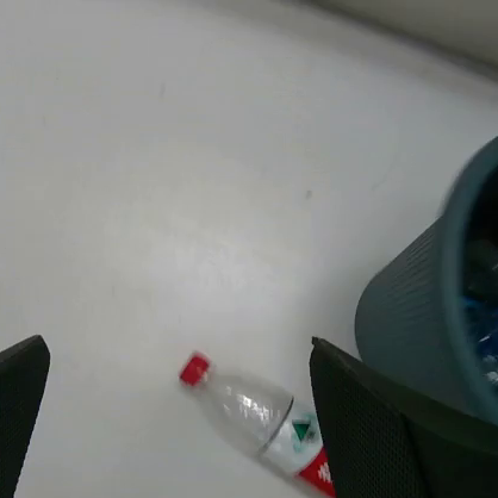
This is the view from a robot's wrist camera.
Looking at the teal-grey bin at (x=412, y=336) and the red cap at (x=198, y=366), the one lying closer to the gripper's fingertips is the teal-grey bin.
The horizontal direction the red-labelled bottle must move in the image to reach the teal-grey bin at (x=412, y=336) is right.
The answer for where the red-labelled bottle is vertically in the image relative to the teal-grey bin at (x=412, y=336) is down.
